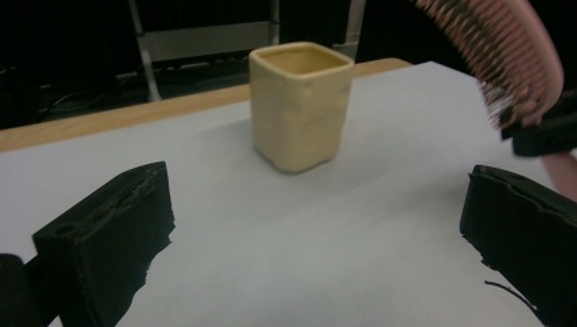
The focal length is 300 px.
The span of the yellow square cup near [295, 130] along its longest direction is 13.8 cm.
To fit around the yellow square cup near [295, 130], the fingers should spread 9.8 cm.
